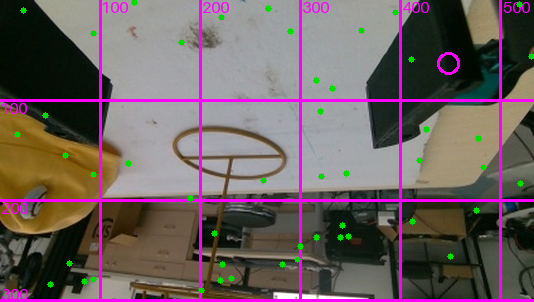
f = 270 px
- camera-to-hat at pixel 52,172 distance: 0.37 m
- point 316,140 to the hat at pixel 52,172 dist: 0.36 m
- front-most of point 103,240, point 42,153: point 42,153
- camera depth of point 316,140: 0.33 m
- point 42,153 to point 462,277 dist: 3.16 m
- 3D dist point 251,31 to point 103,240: 3.23 m
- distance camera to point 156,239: 2.95 m
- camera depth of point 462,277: 2.46 m
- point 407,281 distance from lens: 2.73 m
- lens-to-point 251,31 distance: 0.20 m
